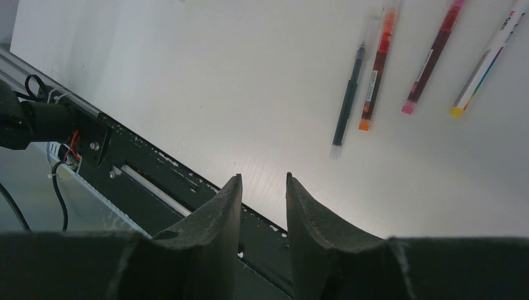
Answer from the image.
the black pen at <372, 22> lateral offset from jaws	Right: 0.10 m
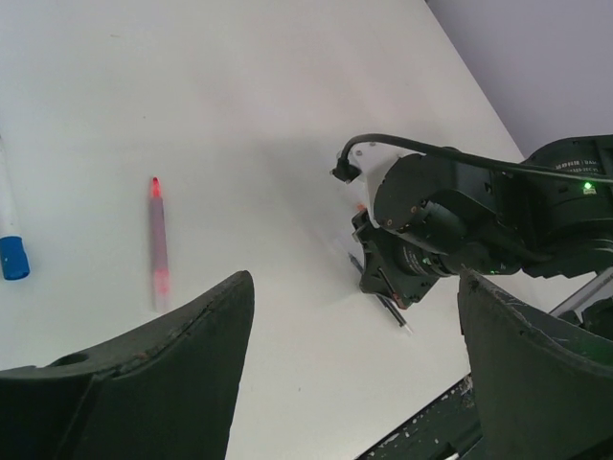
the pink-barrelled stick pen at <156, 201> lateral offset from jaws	Left: 0.20 m
